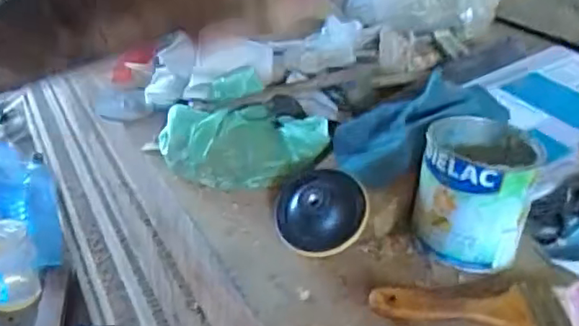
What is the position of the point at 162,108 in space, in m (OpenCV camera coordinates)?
(-0.174, -0.075, 0.778)

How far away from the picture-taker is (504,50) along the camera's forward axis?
0.85 meters

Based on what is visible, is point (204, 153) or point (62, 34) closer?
point (62, 34)

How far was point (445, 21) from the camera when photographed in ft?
3.15

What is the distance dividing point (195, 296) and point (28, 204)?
99.1 centimetres

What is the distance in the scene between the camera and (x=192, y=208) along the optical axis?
0.62 metres

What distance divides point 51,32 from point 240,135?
1.567ft

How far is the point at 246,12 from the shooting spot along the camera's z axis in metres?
0.20

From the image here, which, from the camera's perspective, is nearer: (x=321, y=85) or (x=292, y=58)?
(x=321, y=85)

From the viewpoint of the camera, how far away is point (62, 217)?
1.38 meters

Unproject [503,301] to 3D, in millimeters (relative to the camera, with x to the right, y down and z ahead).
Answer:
(175, 113, 500)

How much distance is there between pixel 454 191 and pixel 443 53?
42.3 centimetres

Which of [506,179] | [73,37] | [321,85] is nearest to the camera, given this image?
[73,37]

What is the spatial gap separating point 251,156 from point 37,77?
43.9 cm

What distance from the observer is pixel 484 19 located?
102.5 centimetres

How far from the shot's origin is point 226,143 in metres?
0.68

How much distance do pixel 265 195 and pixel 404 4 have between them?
504 millimetres

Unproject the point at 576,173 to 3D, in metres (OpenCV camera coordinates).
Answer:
(0.295, 0.010, 0.627)

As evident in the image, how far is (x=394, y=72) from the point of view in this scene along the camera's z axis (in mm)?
819

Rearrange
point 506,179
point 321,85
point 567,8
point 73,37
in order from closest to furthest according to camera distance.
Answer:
point 73,37, point 506,179, point 321,85, point 567,8

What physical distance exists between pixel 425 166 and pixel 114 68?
537 millimetres

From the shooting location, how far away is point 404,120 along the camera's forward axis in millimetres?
625
